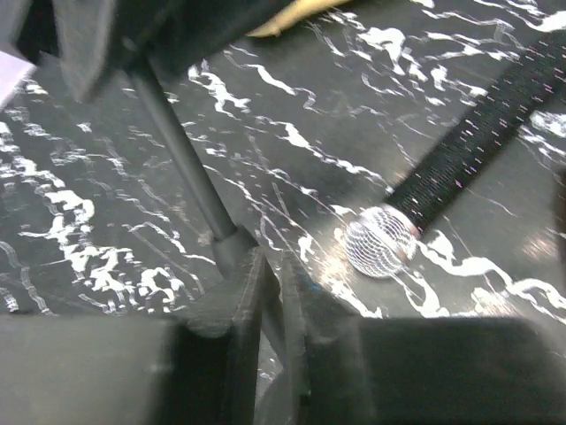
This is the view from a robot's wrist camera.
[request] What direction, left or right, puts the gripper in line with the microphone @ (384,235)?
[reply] Right
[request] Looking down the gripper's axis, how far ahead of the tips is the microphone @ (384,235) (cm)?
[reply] 5.9 cm
